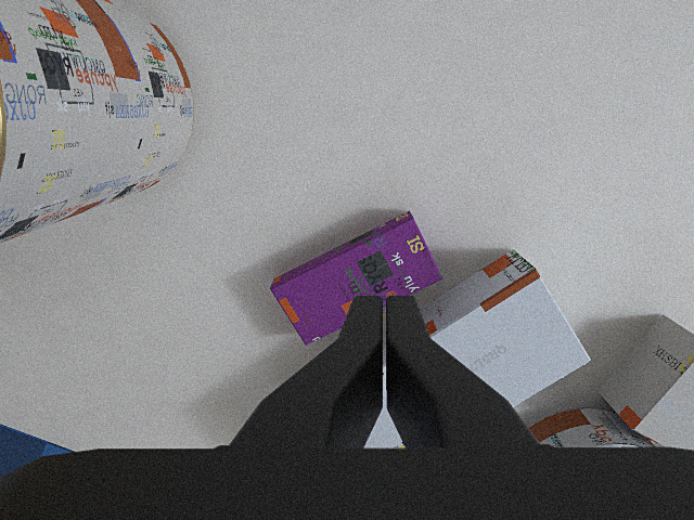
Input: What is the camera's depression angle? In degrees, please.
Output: ~72°
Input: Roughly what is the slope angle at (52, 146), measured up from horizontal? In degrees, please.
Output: ~90°
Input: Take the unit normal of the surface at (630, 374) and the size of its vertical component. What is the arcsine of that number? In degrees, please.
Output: ~0°
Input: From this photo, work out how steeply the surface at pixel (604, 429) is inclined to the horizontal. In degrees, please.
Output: ~90°
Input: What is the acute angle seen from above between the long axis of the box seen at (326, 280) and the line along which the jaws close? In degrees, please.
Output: ~26°
